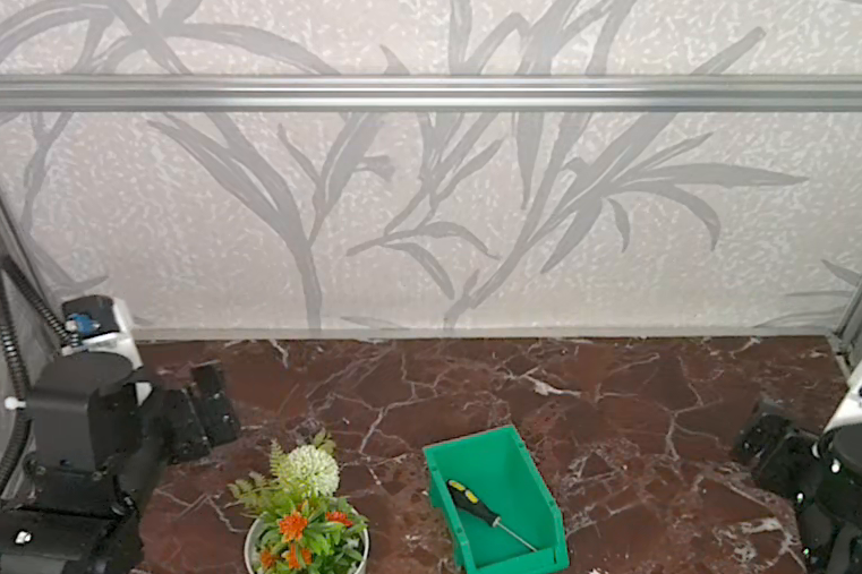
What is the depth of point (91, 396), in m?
0.514
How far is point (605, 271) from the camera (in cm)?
120.7
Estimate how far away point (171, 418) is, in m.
0.653
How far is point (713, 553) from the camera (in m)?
1.012
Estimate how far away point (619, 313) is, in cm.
126.6
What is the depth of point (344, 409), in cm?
115.0
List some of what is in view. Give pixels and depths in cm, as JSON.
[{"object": "green plastic bin", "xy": [493, 500], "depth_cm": 105.3}, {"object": "black handled screwdriver", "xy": [468, 498], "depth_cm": 102.9}, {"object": "potted flower plant white pot", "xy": [305, 548], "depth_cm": 82.4}]
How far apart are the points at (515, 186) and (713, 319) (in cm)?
40.1
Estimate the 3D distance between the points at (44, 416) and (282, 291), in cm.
73.4
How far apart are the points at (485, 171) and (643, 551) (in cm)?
51.9
